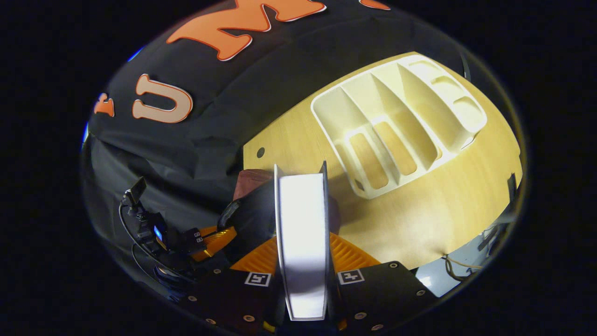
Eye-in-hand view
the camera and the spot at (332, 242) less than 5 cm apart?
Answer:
Nope.
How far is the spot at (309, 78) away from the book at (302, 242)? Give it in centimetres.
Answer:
60.1 cm.
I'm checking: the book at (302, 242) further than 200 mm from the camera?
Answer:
Nope.
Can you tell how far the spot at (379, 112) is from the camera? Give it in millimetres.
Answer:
346 mm.
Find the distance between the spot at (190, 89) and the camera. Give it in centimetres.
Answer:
35.6 cm.
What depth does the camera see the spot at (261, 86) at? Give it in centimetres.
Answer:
46.9 cm.
